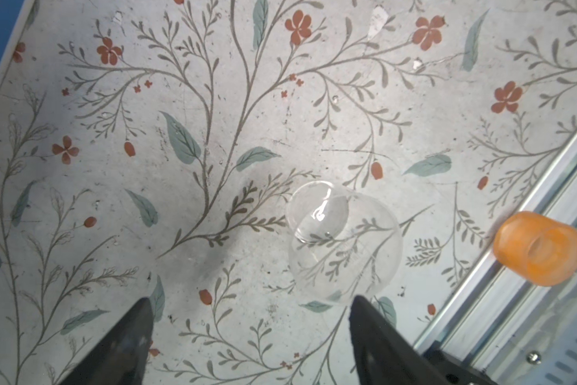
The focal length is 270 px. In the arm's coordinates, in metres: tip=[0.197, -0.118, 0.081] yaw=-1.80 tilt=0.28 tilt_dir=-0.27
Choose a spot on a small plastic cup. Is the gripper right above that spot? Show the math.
Small plastic cup: at (539, 247)
Where the gripper would land: (245, 224)
Error right in the picture ≈ 0.182 m
Error up in the picture ≈ -0.011 m
Picture right, in the arm's axes = (cos(yaw), sin(yaw)) = (cos(-1.80), sin(-1.80)) = (-0.227, -0.974)
Picture up, in the arm's axes = (-sin(yaw), cos(yaw)) = (0.974, -0.227)
Move = error right * picture right + error up * picture up = 0.182 * (-0.227, -0.974) + (-0.011) * (0.974, -0.227) = (-0.052, -0.175) m
Goal = tip + move = (0.197, -0.118) + (-0.052, -0.175) = (0.145, -0.293) m
Length of the move = sqrt((-0.052)^2 + (-0.175)^2) = 0.183 m
Lined up (within 0.02 m)? 0.183 >= 0.02, so no
